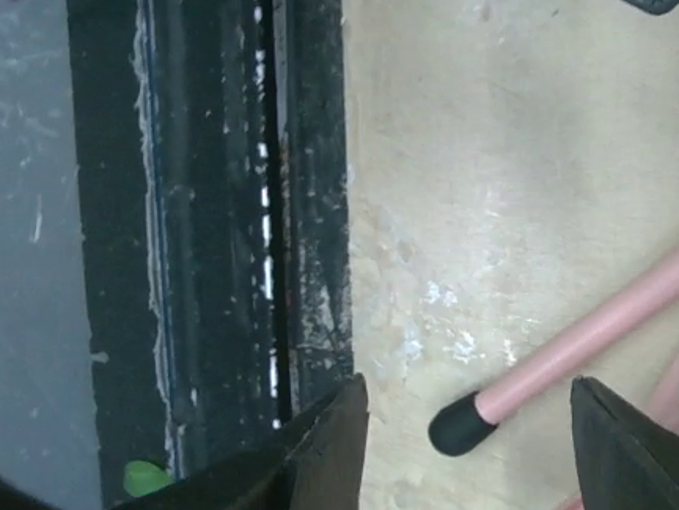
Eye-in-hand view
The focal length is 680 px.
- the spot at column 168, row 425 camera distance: 360 millimeters.
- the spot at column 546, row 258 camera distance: 249 millimeters.
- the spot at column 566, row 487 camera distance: 258 millimeters.
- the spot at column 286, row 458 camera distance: 95 millimeters.
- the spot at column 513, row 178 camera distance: 251 millimeters.
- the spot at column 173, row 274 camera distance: 344 millimeters.
